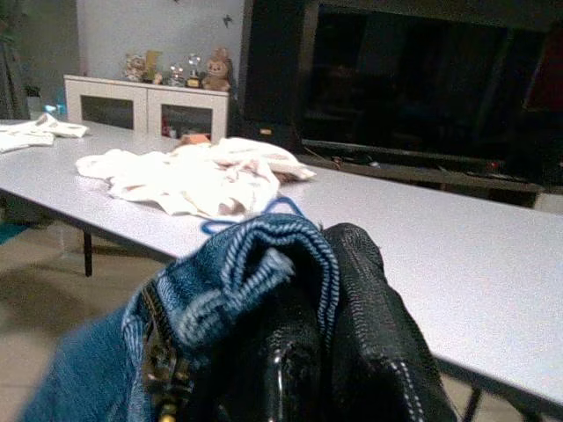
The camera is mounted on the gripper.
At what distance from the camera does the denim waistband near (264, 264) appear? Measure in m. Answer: 0.063
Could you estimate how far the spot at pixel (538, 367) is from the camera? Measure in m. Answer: 0.277
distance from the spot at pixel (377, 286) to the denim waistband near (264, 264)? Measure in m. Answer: 0.022
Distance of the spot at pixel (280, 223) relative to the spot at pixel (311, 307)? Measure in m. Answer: 0.016
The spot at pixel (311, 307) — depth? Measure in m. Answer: 0.065
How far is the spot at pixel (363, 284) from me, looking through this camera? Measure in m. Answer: 0.066
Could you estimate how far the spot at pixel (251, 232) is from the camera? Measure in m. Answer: 0.065
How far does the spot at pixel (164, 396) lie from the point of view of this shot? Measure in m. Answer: 0.061
